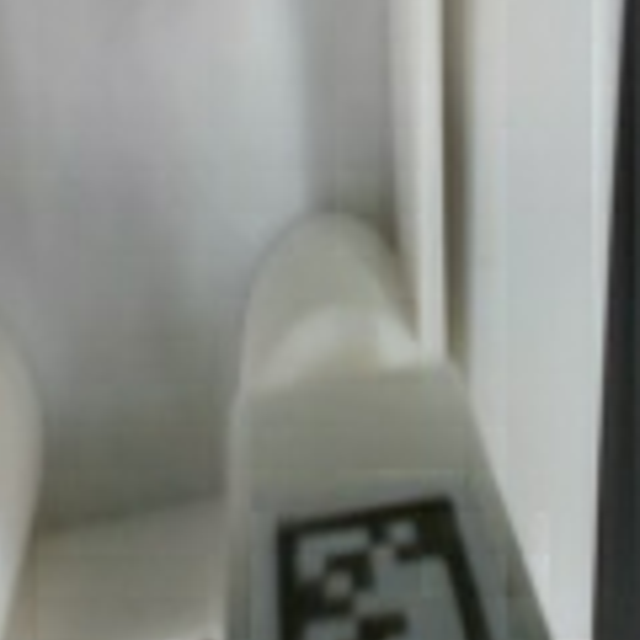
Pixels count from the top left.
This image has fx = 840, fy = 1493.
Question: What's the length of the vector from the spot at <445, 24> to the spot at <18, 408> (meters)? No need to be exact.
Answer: roughly 0.08 m

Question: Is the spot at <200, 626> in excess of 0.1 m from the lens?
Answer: yep

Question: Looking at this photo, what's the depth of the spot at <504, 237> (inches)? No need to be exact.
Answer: roughly 5 in

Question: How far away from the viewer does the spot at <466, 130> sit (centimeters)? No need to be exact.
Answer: roughly 12 cm

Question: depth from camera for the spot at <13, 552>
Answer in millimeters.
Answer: roughly 137 mm

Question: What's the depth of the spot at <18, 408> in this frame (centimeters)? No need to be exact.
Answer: roughly 15 cm

